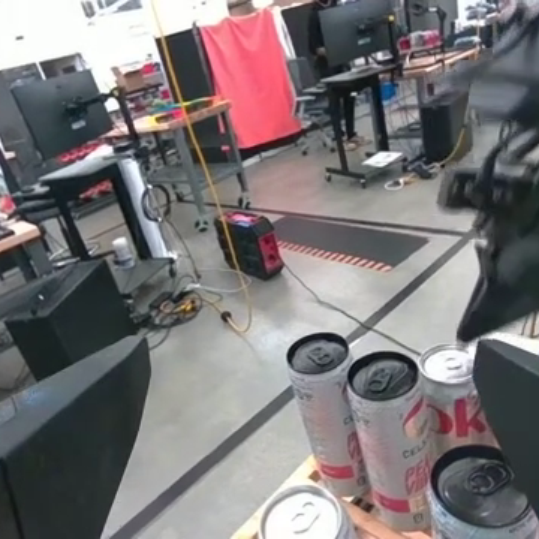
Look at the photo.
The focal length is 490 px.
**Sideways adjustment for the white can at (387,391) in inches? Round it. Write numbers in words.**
Three inches right

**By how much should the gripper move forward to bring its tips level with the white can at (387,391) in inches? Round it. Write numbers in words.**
Eight inches

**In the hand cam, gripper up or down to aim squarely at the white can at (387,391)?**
Down

